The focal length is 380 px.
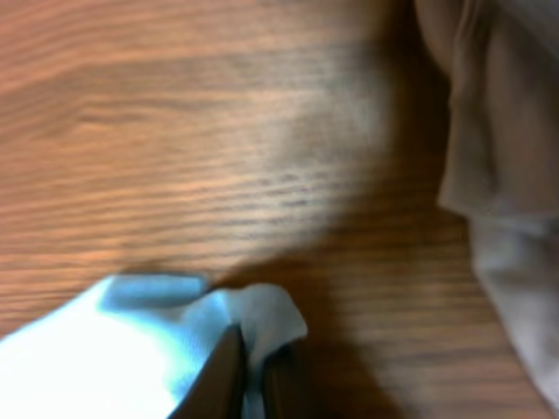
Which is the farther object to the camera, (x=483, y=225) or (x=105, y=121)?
(x=105, y=121)

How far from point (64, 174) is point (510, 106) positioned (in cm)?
14.4

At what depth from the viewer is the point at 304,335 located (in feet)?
0.415

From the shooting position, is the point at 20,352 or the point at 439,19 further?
the point at 20,352

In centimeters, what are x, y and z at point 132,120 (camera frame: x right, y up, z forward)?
(-5.1, 3.1, 12.8)

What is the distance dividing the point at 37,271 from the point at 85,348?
0.036 m

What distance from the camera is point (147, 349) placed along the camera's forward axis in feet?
0.427

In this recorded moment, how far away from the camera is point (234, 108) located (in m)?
0.122

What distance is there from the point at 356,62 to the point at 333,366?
0.097 meters

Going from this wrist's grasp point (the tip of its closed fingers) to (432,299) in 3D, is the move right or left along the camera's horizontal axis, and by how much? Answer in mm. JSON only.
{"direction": "right", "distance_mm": 54}

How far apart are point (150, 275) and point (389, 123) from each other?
0.312 feet

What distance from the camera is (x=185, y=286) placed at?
131 mm

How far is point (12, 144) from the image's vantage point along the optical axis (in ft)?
0.450

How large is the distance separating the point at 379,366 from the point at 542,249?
0.058 m

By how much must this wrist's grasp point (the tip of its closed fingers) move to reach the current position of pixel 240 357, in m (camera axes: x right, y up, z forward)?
(-0.001, 0.005, -0.020)

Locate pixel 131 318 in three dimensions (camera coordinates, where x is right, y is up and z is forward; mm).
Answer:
(-53, -39, 131)

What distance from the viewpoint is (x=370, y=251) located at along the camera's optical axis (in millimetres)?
120

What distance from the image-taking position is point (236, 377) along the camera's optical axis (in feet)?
0.220

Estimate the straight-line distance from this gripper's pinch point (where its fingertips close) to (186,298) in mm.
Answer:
44

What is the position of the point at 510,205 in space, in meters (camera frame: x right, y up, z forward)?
(0.061, 0.001, 0.104)

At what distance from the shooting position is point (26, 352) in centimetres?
14.4

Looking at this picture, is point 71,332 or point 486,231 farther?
point 71,332

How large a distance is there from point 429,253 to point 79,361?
0.132m

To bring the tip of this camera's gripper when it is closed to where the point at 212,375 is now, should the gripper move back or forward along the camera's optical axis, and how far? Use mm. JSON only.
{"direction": "back", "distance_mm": 29}

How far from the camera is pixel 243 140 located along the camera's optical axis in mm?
123
